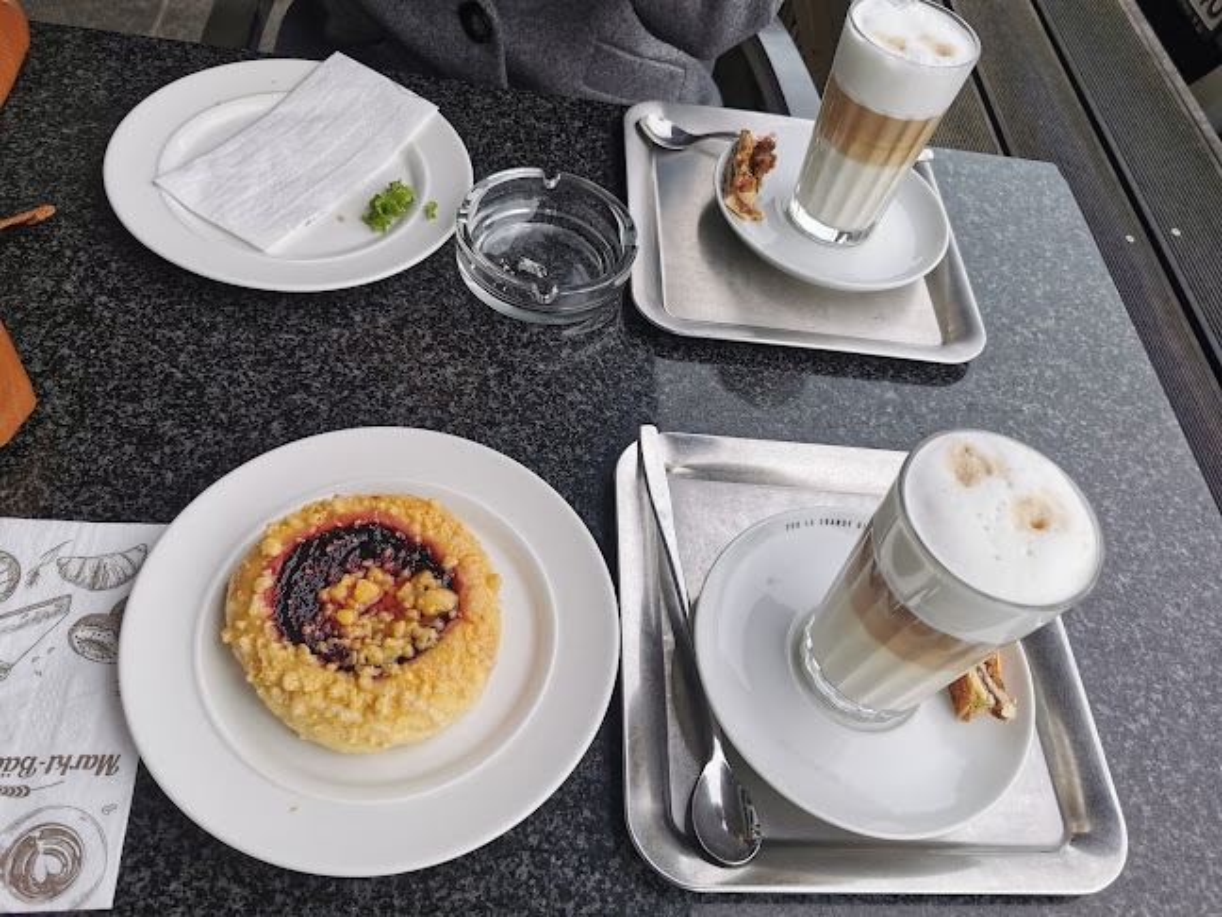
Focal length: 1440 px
Input: Estimate the actual length of the white saucer located at x=306, y=248. Tell me briefly.
Output: Around 18.5 cm, longest side.
Input: Report the point-to-point distance between the metal spoon located at x=717, y=780 and the white plate located at x=387, y=783. Tell me briefly.
Output: Somewhere around 13.3 cm.
Input: Could a parallel gripper set to 11 cm close around the white plate located at x=387, y=783? (yes/no)
Output: no
Input: width of the square metal tray located at x=796, y=842? Tell me briefly.
Output: Around 20.5 cm across.
